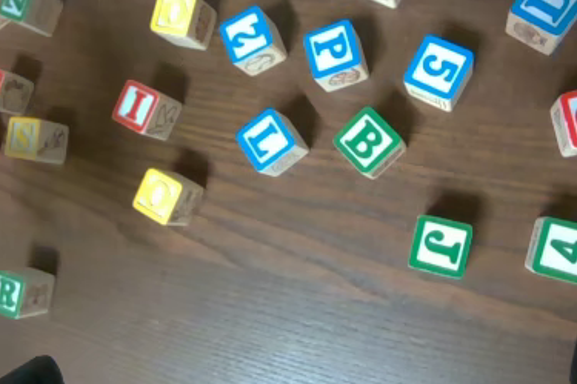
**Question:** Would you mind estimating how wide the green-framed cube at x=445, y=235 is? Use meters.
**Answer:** Roughly 0.030 metres

